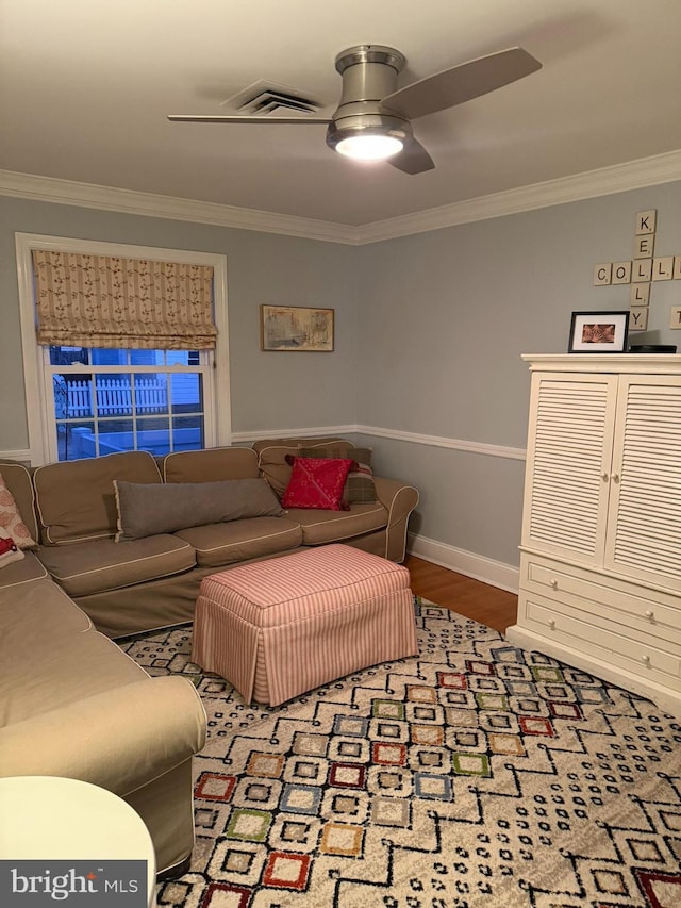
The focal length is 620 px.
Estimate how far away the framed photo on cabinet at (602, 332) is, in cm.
339.1
